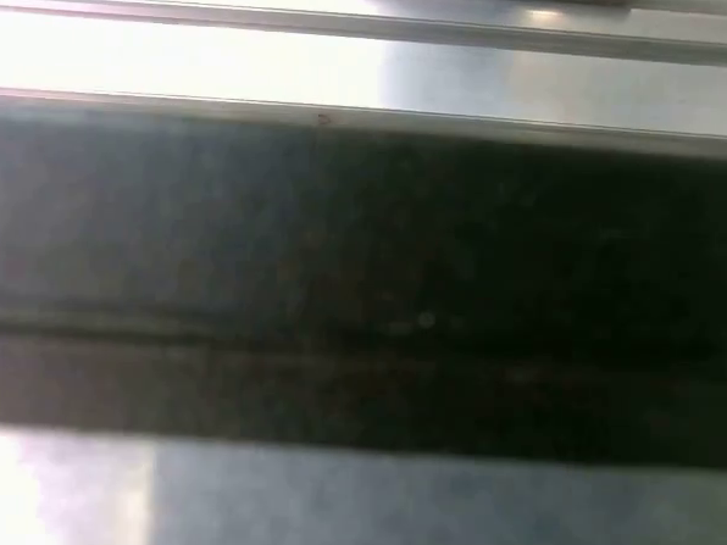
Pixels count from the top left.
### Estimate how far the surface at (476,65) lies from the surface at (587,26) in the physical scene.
0.050 m

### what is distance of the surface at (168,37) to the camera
0.199 m

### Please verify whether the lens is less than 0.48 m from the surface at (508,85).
yes

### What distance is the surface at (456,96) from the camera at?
0.200 m

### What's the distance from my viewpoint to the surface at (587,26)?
0.205 m

